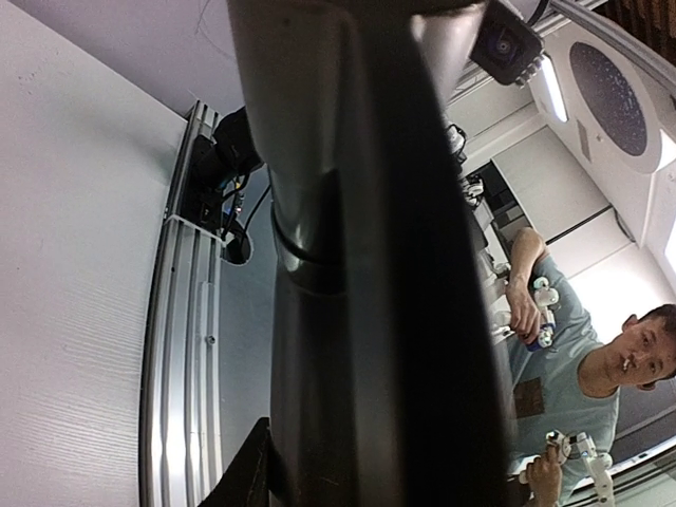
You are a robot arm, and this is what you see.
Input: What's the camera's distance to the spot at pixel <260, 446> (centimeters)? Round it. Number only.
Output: 8
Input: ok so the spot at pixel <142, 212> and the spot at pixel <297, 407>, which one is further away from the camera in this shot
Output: spot at pixel <142, 212>
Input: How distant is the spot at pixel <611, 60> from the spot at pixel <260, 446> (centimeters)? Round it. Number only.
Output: 306
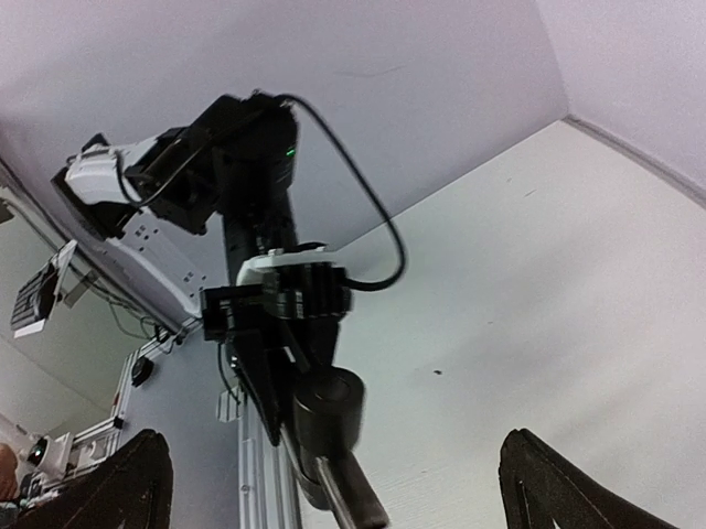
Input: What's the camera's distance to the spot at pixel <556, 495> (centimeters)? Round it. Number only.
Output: 6
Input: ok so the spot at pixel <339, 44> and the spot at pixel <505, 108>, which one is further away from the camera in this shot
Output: spot at pixel <505, 108>
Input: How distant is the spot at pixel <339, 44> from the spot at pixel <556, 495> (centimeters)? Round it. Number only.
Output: 67
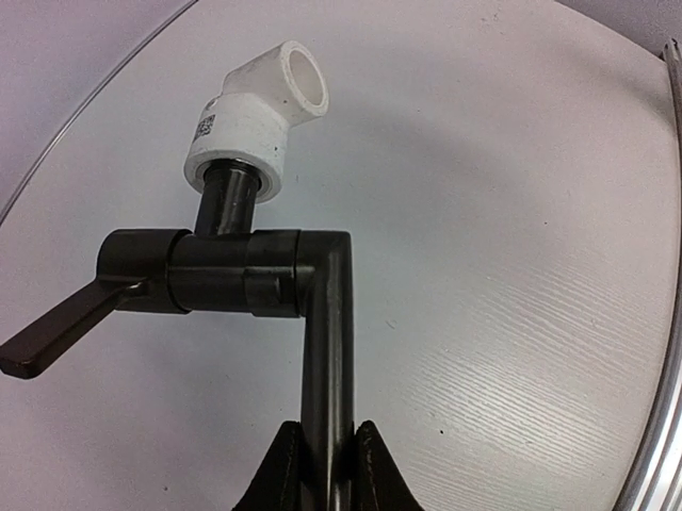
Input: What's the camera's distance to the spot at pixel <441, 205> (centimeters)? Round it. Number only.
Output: 29
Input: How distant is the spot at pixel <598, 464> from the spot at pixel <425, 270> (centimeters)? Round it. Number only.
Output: 22
